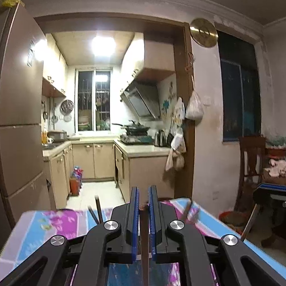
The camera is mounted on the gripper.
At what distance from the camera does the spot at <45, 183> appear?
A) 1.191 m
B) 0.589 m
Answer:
A
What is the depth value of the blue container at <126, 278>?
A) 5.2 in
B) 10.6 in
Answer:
B
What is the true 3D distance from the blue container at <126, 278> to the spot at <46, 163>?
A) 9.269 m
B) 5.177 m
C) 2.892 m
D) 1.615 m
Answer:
D
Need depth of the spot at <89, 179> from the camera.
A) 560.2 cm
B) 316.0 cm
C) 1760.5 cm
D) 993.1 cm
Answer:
B
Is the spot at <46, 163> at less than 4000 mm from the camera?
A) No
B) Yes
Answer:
B
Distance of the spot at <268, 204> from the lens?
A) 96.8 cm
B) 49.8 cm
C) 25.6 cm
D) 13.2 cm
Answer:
D
